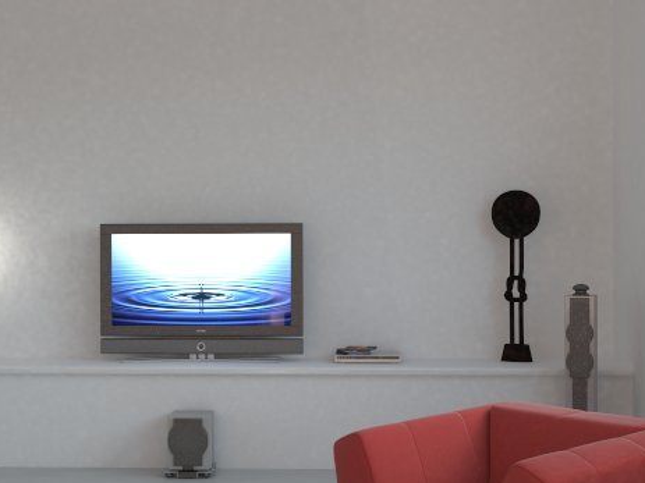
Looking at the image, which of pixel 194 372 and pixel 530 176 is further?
pixel 530 176

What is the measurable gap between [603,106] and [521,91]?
558 millimetres

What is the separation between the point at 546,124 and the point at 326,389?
2.34 m

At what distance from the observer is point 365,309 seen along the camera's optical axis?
8.42 metres

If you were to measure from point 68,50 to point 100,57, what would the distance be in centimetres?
23

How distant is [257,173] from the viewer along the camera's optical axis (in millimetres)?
8436

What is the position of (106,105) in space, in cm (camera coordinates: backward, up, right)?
(-847, 94, -149)

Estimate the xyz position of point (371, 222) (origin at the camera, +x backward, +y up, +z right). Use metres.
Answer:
(-8.41, 0.13, 0.33)

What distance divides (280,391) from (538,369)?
1621 mm

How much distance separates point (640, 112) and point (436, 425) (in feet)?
10.5

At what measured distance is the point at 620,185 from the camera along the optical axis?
8.12 m

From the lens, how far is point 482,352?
8.40 m

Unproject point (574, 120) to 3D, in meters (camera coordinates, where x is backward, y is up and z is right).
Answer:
(-8.38, 0.81, 1.69)

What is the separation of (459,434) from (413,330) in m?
3.19

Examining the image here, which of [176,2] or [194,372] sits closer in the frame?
[194,372]

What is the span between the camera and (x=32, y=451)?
7.87m

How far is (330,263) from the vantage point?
27.7ft

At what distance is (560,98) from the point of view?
27.5ft

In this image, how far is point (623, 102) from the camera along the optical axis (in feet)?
26.4

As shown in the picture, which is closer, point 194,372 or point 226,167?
point 194,372

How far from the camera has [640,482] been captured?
449 centimetres
